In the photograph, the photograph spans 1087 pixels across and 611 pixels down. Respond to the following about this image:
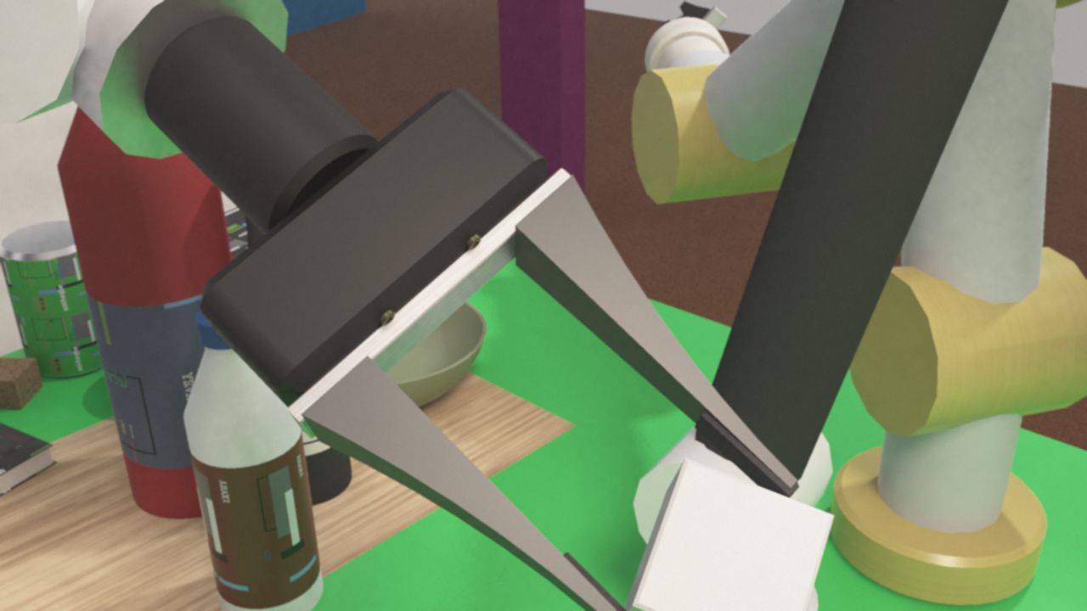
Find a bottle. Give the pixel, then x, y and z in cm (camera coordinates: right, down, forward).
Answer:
(250, 485), at (-15.4, 9.5, 56.7)

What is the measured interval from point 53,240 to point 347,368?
24.81 inches

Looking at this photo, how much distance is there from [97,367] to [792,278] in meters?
0.625

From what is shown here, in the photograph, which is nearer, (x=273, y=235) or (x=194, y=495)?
(x=273, y=235)

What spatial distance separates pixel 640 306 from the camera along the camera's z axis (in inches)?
12.22

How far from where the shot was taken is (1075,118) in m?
4.135

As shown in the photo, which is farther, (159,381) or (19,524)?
(19,524)

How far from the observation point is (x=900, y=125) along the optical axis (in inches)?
16.20

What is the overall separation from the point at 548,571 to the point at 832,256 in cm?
21.9

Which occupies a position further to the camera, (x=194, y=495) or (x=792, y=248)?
(x=194, y=495)

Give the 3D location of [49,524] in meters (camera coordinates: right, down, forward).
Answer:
(-0.320, 0.142, 0.699)

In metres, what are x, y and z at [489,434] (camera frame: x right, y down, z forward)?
(-0.039, 0.094, 0.785)

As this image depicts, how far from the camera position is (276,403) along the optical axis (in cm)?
56.4

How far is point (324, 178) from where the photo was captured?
0.321m

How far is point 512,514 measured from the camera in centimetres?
28.8

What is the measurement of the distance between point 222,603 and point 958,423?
42.3 centimetres

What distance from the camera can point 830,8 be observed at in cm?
60.3

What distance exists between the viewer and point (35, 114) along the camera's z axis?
1.131 ft
